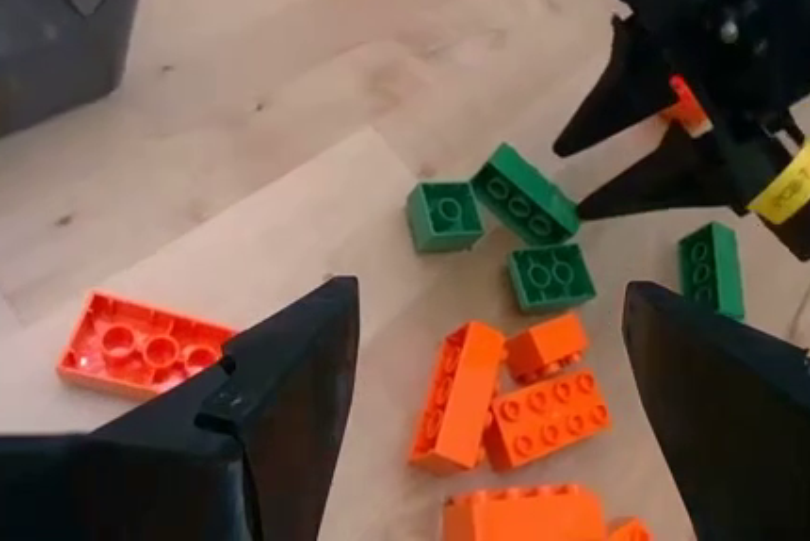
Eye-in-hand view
<question>Looking at this wrist-camera photo, should the end effector go up or down to be pointed right at the orange brick near x=547, y=349?</question>
<answer>It has to go down to point at the orange brick near x=547, y=349.</answer>
<question>Is the orange block near x=447, y=449 beyond where the jaws end up after a 22 centimeters advance along their pointing direction? (Y/N)</question>
<answer>N.</answer>
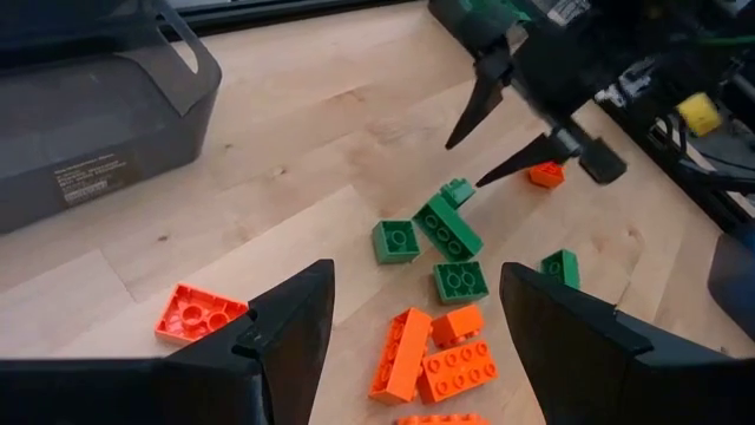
<question>Looking at this wrist-camera photo, should the end effector go up or down to be pointed right at the orange block near x=399, y=370?</question>
<answer>It has to go down to point at the orange block near x=399, y=370.</answer>
<question>Is the green brick near x=450, y=231 beyond where the jaws end up after a 40 centimeters advance along their pointing direction? (Y/N)</question>
<answer>N.</answer>
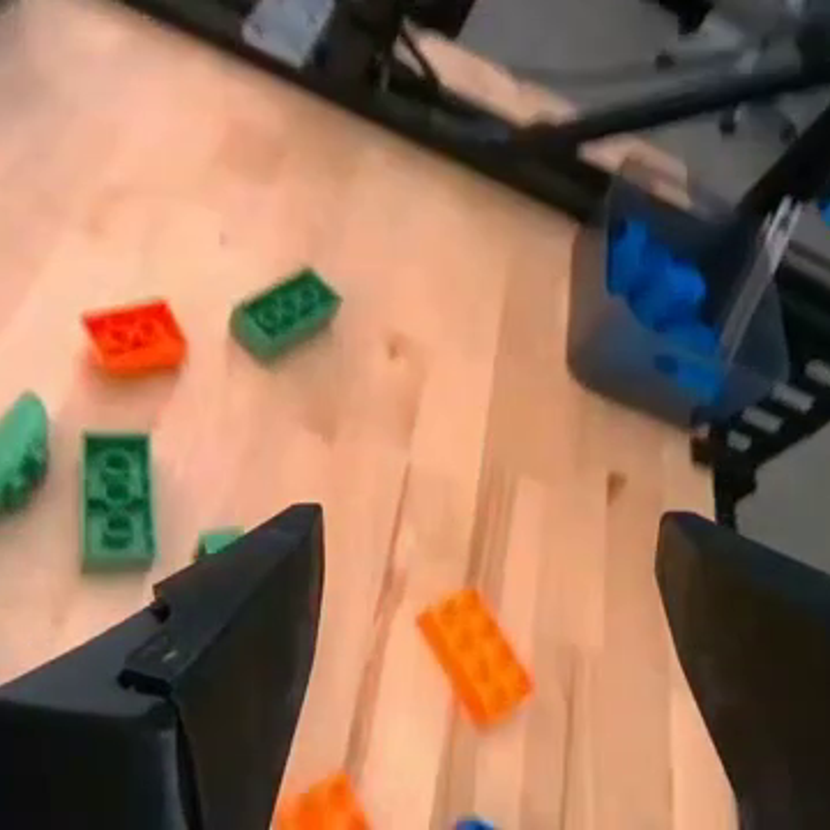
<question>Looking at this wrist-camera photo, should the end effector go up or down to be pointed right at the orange brick near x=489, y=678?</question>
<answer>It has to go down to point at the orange brick near x=489, y=678.</answer>
<question>Is the green brick near x=289, y=312 beyond where the jaws end up after a 80 centimeters advance along their pointing direction? (Y/N)</question>
<answer>N.</answer>
